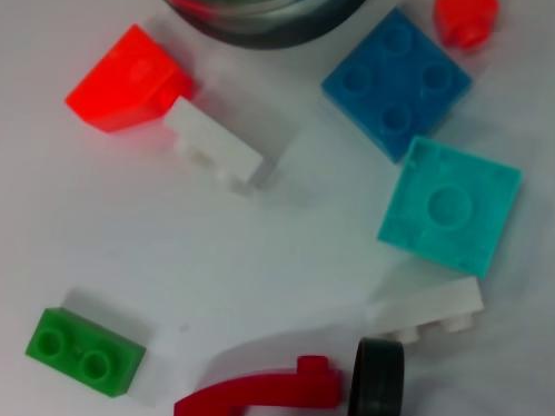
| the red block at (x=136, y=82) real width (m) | 0.031 |
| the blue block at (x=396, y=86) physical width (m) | 0.032 |
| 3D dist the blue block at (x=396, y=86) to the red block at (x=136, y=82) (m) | 0.077 |
